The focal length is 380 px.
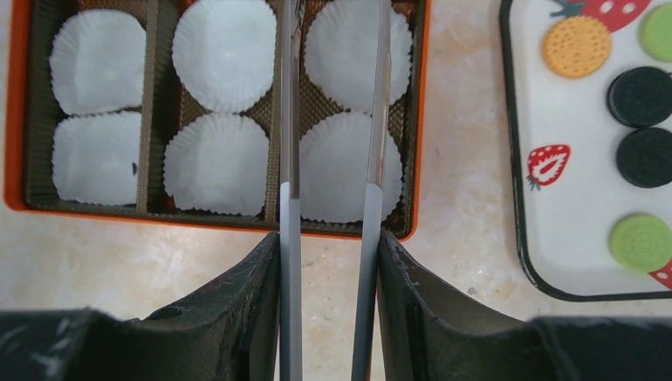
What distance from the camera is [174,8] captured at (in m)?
0.312

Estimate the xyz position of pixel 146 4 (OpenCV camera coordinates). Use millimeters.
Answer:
(-169, -165, 335)

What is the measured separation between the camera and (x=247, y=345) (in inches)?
3.01

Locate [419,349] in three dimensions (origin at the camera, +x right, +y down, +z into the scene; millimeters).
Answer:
(15, 28, 67)

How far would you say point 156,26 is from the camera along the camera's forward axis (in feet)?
0.966

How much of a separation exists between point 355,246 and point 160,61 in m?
0.218

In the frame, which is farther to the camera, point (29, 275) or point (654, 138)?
point (29, 275)

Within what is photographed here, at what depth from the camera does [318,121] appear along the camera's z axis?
308 mm

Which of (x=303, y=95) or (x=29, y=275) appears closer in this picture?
(x=303, y=95)

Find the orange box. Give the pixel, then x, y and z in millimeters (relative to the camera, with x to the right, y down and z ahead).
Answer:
[12,106], at (-253, -66, 296)

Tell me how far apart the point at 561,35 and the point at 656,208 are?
6.11 inches

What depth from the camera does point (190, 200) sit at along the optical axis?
0.312 meters

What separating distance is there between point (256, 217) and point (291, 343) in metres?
0.196

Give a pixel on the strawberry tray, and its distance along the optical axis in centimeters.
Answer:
(574, 211), 29.8 centimeters

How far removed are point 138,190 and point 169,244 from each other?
6.8 centimetres

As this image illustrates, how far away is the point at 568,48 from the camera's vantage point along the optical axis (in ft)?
0.933

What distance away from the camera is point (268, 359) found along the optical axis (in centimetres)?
10.1

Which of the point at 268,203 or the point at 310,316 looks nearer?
the point at 268,203

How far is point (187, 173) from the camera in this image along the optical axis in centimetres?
31.9
